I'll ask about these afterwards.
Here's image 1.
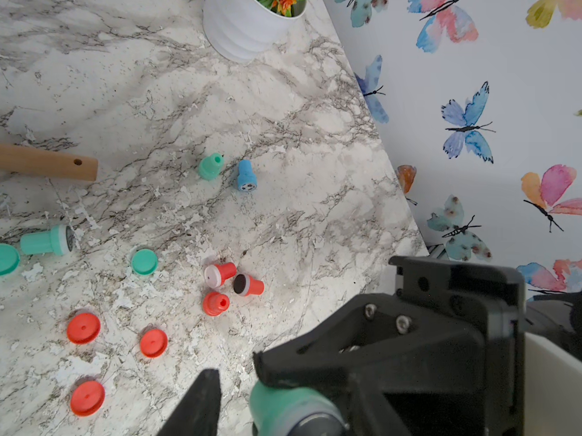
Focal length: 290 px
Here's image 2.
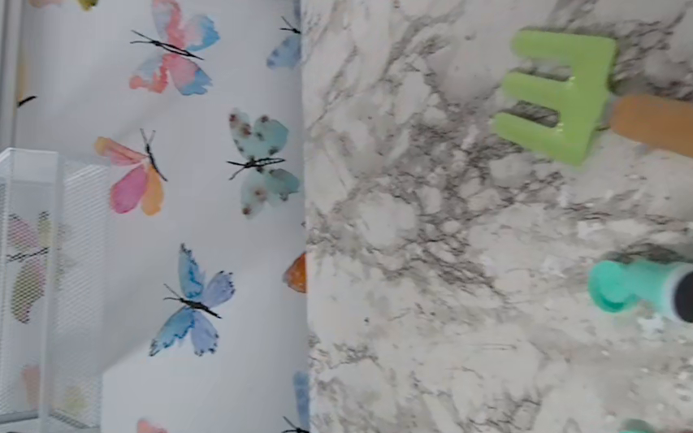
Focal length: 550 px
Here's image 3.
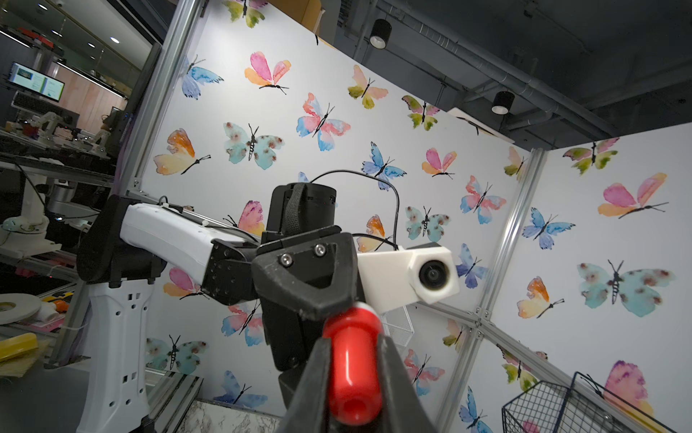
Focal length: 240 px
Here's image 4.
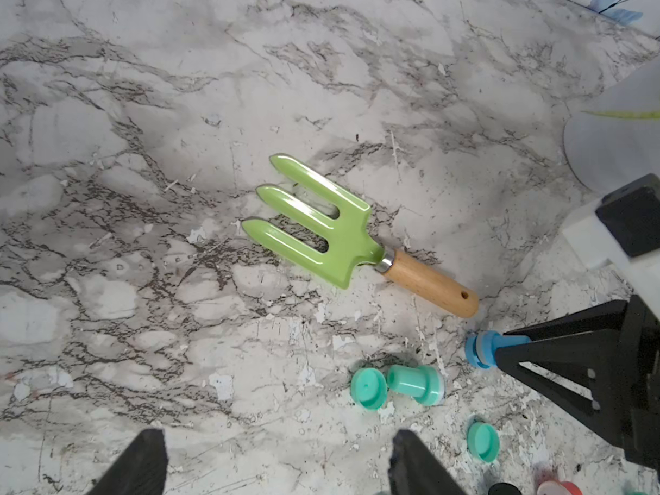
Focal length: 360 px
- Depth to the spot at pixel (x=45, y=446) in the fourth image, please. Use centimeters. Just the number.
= 17.1
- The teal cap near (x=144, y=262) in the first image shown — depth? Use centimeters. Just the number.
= 31.6
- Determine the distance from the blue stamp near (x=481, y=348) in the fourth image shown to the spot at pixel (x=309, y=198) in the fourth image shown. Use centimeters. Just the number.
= 16.6
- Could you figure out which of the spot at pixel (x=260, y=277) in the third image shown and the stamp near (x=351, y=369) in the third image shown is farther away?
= spot at pixel (x=260, y=277) in the third image shown
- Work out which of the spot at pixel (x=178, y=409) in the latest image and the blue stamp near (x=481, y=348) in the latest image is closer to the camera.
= spot at pixel (x=178, y=409) in the latest image
